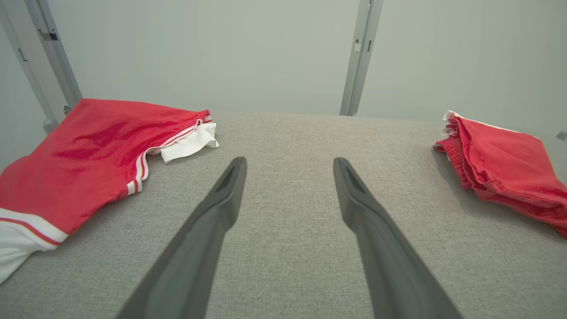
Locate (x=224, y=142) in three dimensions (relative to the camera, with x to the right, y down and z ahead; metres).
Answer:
(-0.090, -0.016, 0.334)

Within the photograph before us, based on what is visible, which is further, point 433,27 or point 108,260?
point 433,27

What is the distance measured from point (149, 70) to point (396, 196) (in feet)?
2.45

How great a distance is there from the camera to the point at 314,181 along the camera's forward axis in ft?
0.89

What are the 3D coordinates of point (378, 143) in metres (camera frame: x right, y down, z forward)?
(0.155, -0.016, 0.354)

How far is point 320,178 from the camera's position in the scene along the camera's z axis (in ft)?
0.90

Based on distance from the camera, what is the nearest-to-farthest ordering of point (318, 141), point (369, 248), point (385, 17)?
point (369, 248) → point (318, 141) → point (385, 17)

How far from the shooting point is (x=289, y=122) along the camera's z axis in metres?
0.41

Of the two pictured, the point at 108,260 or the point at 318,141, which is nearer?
the point at 108,260

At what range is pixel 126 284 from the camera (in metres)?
0.17

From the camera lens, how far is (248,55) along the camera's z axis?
619 mm

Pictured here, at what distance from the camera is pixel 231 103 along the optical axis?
0.70m

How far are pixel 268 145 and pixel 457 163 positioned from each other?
0.25 meters

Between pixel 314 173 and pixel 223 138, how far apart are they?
15.8cm

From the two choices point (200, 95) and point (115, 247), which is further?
point (200, 95)

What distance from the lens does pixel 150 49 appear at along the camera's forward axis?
62.8 cm

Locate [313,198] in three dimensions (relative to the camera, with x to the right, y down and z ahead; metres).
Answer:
(0.035, 0.052, 0.248)

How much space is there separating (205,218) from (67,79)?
0.93m

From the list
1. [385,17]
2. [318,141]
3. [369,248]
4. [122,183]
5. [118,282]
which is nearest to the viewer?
[369,248]

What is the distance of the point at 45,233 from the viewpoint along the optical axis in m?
0.17

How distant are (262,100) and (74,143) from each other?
501mm

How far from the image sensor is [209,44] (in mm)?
609

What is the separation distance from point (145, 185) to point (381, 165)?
0.31 meters
